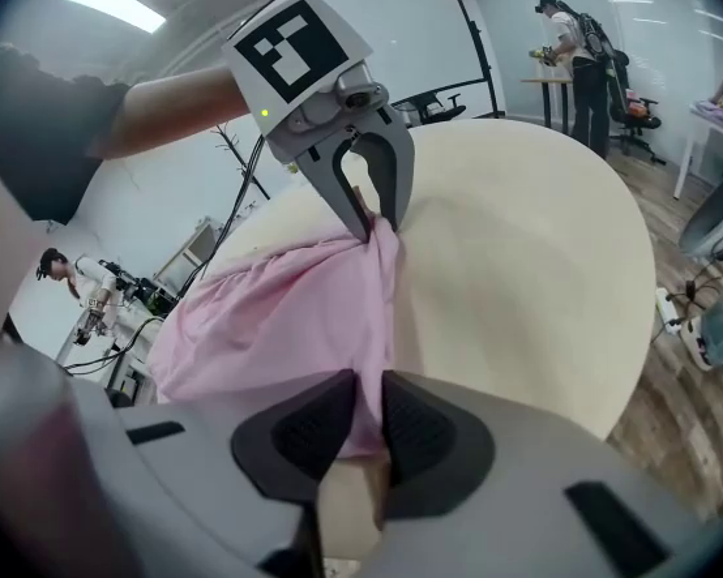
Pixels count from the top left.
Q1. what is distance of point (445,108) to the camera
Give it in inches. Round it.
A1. Estimated at 83 inches.

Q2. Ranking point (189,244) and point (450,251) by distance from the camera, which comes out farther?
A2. I'd go with point (189,244).

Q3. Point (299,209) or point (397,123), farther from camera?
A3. That's point (299,209).

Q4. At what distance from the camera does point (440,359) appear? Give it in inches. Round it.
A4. It's about 5 inches away.

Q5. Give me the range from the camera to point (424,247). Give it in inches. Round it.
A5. Looks like 7 inches.

